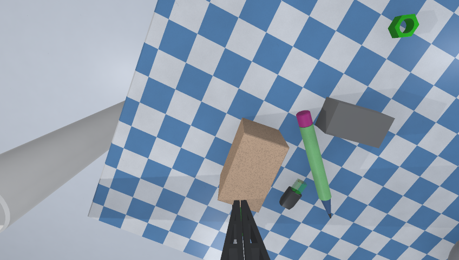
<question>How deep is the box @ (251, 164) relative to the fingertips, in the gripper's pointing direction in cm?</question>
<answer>5.0 centimeters.</answer>
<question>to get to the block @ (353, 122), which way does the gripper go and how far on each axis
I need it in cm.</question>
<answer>Right 11.4 centimeters, then up 4.4 centimeters, then forward 7.0 centimeters.</answer>
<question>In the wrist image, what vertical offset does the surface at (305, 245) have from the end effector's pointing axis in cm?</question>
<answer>Down 14.3 centimeters.</answer>
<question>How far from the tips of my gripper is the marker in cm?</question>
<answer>12.3 centimeters.</answer>
